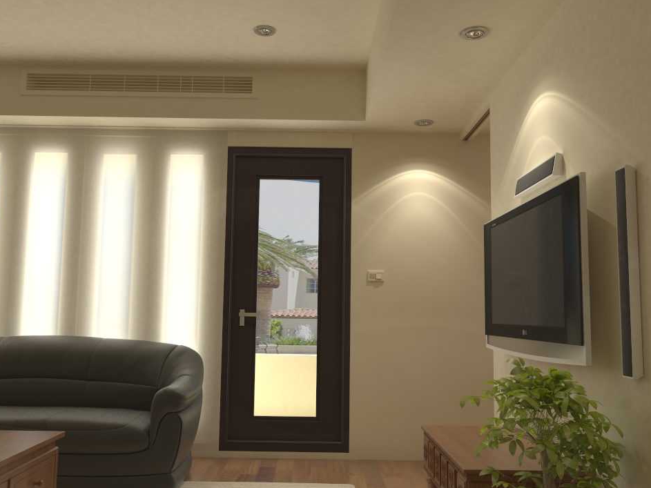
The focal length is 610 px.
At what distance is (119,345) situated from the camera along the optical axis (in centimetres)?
445

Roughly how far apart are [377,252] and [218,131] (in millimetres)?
1624

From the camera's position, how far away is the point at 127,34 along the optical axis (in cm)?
420

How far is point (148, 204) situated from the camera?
4.91 metres

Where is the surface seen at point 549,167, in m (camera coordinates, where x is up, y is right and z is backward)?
(0.36, 1.07, -2.94)

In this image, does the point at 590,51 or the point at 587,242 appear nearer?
the point at 587,242

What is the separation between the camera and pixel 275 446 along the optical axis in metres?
4.73

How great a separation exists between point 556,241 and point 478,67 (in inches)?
58.5

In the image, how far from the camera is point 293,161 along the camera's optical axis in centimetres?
501

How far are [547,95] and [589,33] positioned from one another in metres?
0.49

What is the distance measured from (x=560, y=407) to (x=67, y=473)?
295 cm

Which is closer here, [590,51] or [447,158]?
[590,51]

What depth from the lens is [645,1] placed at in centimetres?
219

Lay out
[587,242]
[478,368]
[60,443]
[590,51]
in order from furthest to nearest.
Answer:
[478,368] → [60,443] → [590,51] → [587,242]

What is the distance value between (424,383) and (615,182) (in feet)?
9.33

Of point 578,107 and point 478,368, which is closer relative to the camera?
point 578,107

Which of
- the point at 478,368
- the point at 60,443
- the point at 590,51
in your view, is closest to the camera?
the point at 590,51

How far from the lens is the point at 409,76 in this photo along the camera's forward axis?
3857 millimetres

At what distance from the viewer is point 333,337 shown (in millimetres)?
4853

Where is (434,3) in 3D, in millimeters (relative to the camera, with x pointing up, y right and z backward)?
(1151, 521, -2950)

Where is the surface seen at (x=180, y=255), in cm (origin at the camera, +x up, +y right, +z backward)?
(-9, -116, -486)

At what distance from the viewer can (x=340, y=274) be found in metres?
4.91

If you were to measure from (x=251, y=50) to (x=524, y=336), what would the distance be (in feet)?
9.07
